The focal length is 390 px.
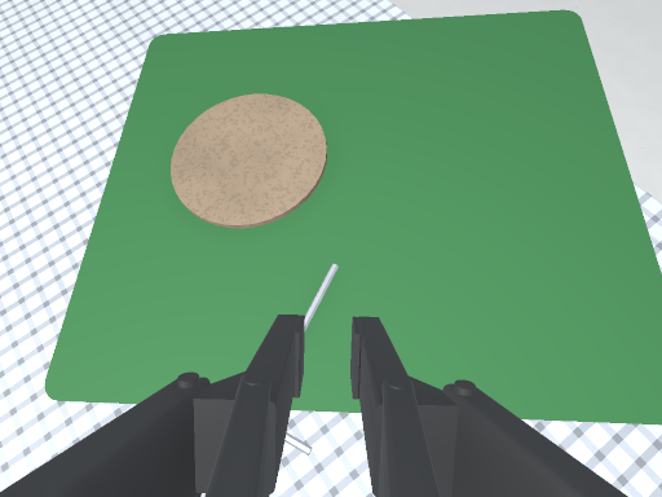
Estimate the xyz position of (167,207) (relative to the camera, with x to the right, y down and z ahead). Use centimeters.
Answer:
(-9.8, -2.4, 23.5)

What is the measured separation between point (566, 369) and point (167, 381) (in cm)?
19.0

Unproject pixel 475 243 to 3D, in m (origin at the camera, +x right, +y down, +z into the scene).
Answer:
(0.076, -0.002, 0.207)

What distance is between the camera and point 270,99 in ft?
0.841

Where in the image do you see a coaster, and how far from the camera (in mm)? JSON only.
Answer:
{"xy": [248, 161], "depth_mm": 238}

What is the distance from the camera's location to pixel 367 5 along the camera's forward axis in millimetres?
293

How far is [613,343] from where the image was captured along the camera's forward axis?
0.182 metres

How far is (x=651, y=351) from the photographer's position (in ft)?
0.587

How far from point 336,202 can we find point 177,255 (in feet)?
0.312

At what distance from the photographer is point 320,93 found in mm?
260

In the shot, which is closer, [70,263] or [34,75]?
[70,263]

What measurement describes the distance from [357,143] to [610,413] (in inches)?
7.34

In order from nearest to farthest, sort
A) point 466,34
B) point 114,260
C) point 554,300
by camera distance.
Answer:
point 554,300, point 114,260, point 466,34

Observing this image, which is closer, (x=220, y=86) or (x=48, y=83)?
(x=220, y=86)

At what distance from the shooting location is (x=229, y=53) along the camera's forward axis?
283mm

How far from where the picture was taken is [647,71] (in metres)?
1.081

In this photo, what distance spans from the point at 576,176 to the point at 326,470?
200 mm

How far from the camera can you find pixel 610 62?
3.627 ft
